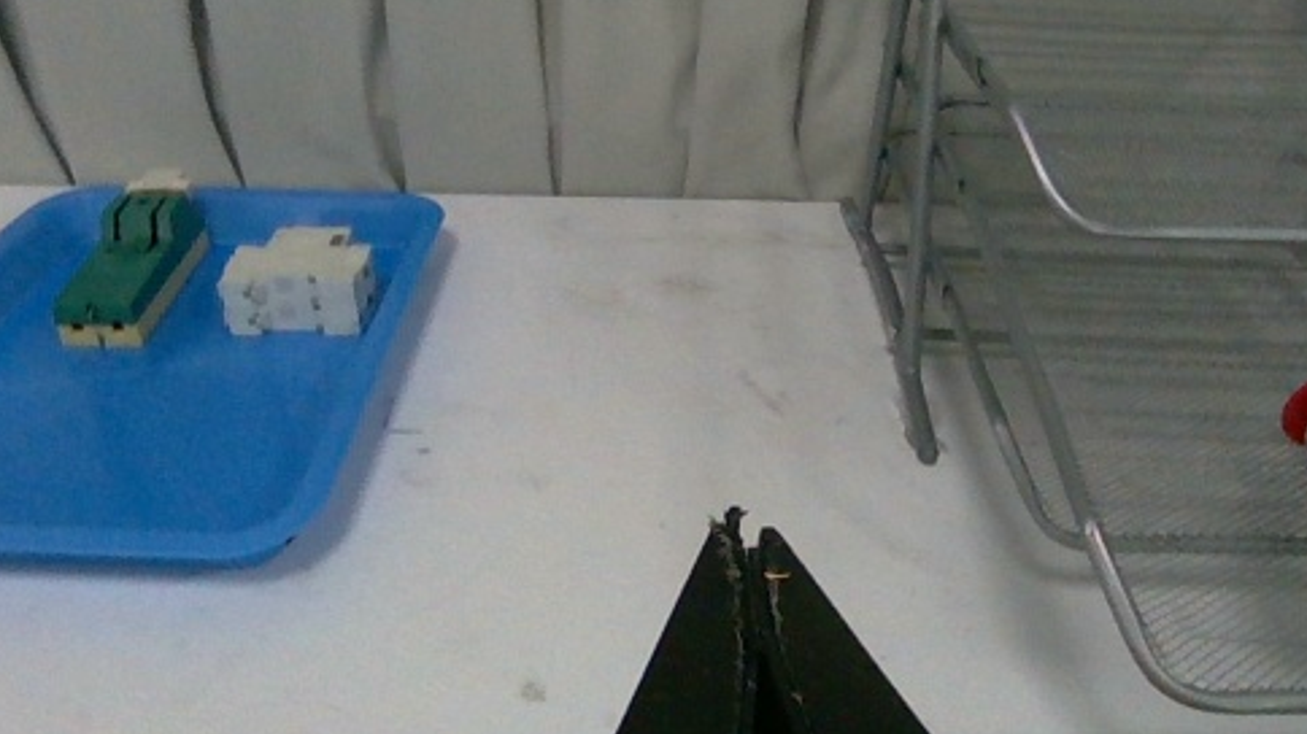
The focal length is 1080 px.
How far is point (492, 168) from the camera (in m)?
0.75
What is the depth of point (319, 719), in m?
0.39
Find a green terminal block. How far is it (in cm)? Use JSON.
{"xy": [112, 303], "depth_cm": 59.4}
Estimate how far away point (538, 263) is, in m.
0.69
